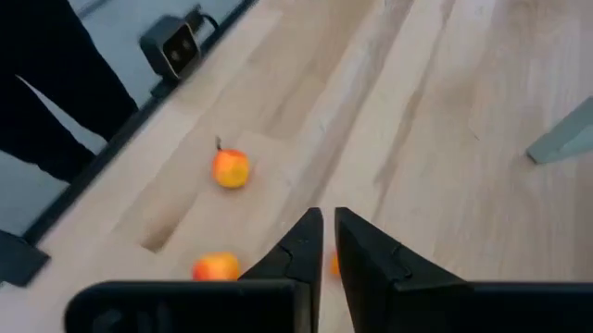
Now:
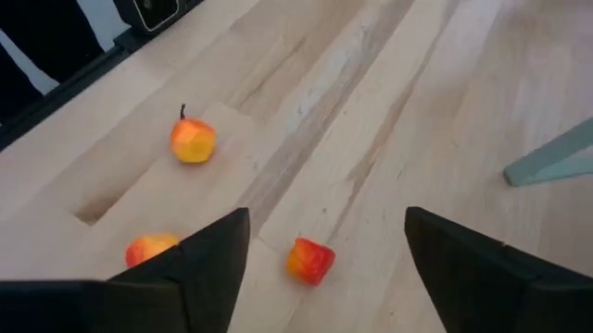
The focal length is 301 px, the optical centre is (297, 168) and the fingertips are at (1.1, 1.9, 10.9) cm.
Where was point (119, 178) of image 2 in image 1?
[174, 209]
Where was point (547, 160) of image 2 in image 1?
[567, 135]
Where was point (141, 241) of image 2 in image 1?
[203, 261]
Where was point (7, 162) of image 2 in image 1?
[82, 212]
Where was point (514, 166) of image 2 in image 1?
[536, 145]
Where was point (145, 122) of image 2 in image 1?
[186, 158]
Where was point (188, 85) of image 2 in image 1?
[219, 119]
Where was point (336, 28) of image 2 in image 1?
[342, 43]
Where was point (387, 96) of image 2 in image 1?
[400, 98]
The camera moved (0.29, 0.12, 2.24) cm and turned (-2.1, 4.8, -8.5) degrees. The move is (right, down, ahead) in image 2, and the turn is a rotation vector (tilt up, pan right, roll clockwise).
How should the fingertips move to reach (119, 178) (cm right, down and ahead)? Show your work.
Same point in image 1: (174, 209)
Lens distortion: small
Corrected for the turn = (174, 209) rotated by (2.1, -4.8, 8.5) degrees = (140, 178)
Parallax in x = 140 - 119 = 21 px
Pixels from centre = 140 - 297 = -157 px
Depth = (focal length * move right - pixels from centre * move ahead) / parallax = (301 * 0.29 - (-157) * 2.24) / 21 = (87.29 - (-351.68)) / 21 = 438.97 / 21 = 20.9 cm
Right of the camera ≈ -12.5 cm
Down from the camera ≈ 0.6 cm
Offset = (right, down, depth) - fingertips = (-12.5, 0.6, 20.9) - (1.1, 1.9, 10.9) = (-13.6, -1.3, 10.0) cm
Between the fingers? no
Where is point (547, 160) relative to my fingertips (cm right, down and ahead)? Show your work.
Same point in image 1: (567, 135)
Lens distortion: small
Corrected for the turn = (567, 135) rotated by (2.1, -4.8, 8.5) degrees = (528, 162)
Parallax in x = 528 - 547 = -19 px
Pixels from centre = 528 - 297 = 231 px
Depth = (focal length * move right - pixels from centre * move ahead) / parallax = (301 * 0.29 - 231 * 2.24) / (-19) = (87.29 - 517.44) / (-19) = -430.15 / (-19) = 22.6 cm
Right of the camera ≈ 19.0 cm
Down from the camera ≈ -0.6 cm
Offset = (right, down, depth) - fingertips = (19.0, -0.6, 22.6) - (1.1, 1.9, 10.9) = (17.9, -2.5, 11.7) cm
Between the fingers? no
